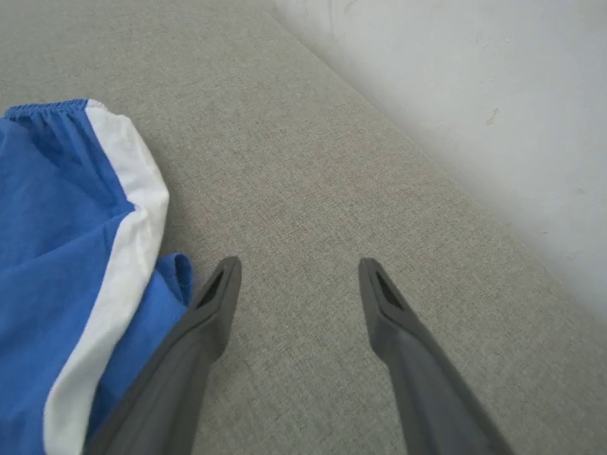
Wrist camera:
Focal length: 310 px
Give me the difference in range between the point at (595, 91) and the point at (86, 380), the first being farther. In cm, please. 9.8
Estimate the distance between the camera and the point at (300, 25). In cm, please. 46.3
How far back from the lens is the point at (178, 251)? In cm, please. 20.6
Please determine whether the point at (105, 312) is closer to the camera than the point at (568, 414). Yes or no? yes
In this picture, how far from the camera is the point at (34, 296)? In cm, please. 14.1
